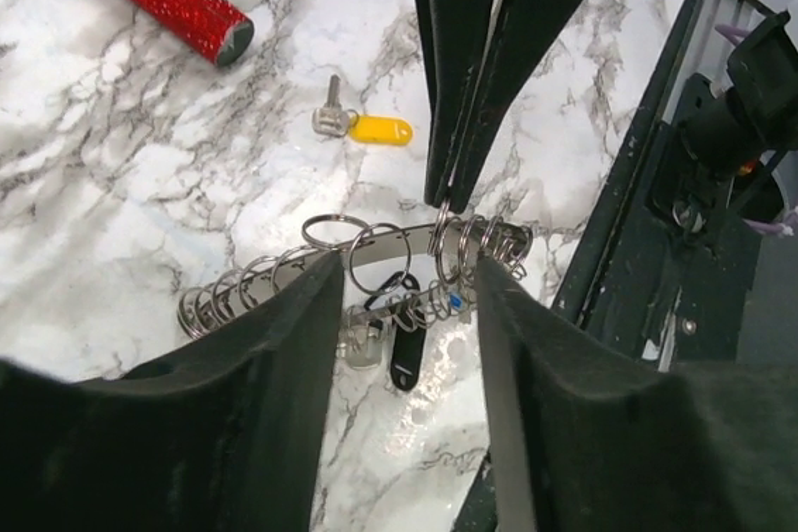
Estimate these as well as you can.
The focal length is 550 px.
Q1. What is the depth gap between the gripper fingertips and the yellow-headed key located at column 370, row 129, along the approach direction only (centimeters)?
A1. 21.2

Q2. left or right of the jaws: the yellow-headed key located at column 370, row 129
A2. left

